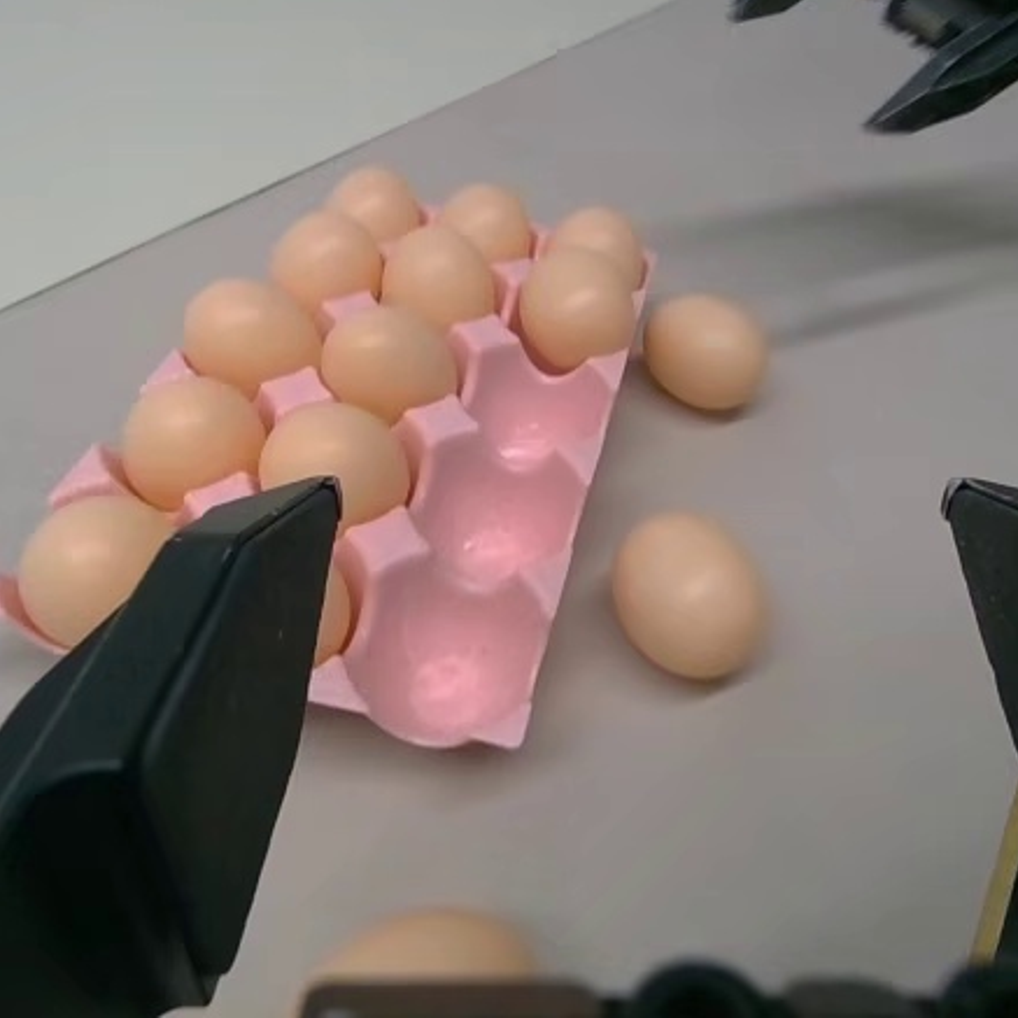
(1) How wide is the egg seen at (688, 588) from the gripper's point of view?
Solution: It's about 4.4 centimeters across.
(2) Estimate the camera's range to the egg seen at (688, 588).
Solution: 22.8 centimeters.
